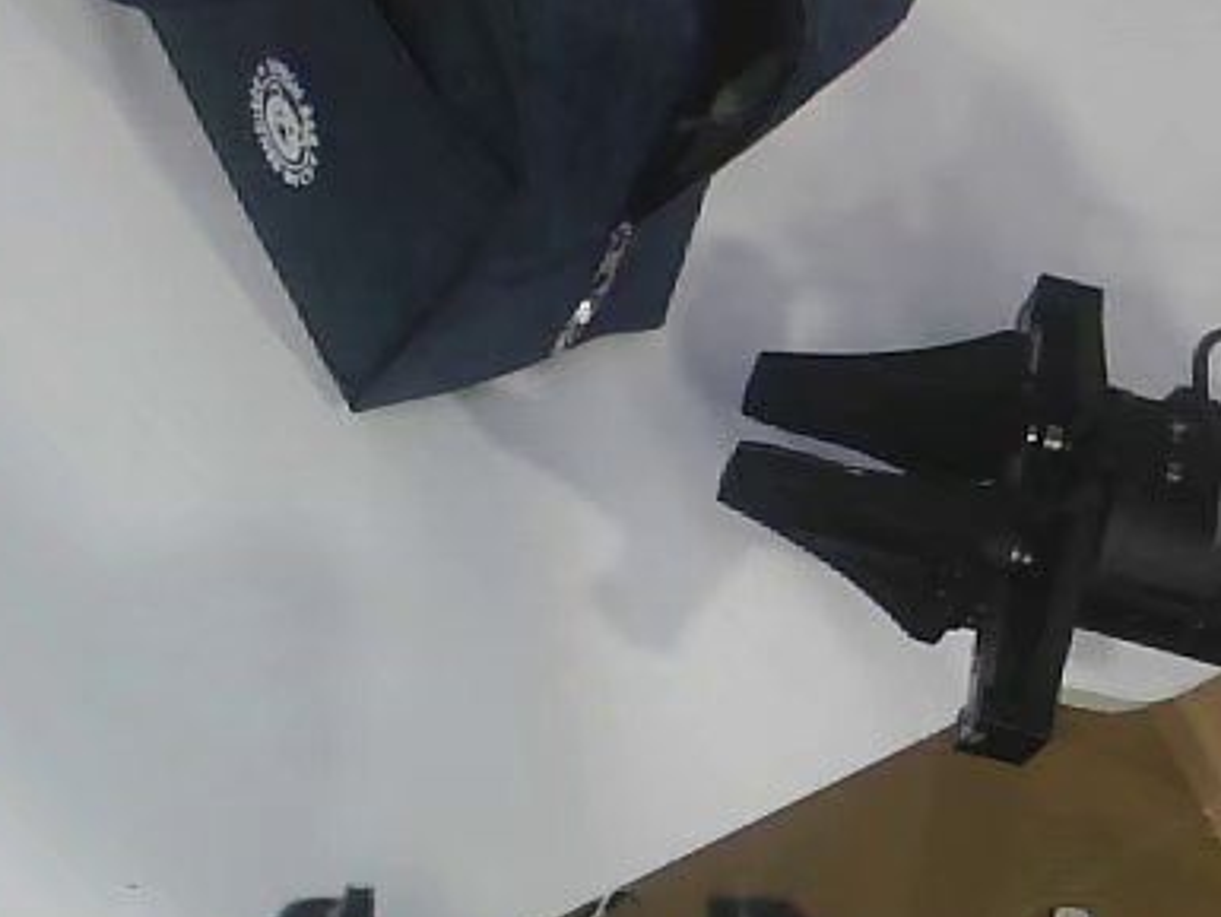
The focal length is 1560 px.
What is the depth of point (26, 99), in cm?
48.9
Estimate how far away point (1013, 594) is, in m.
0.36
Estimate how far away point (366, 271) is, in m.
0.44
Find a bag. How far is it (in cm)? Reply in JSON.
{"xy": [474, 99], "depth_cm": 37.4}
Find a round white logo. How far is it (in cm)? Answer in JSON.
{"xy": [283, 122], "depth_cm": 43.5}
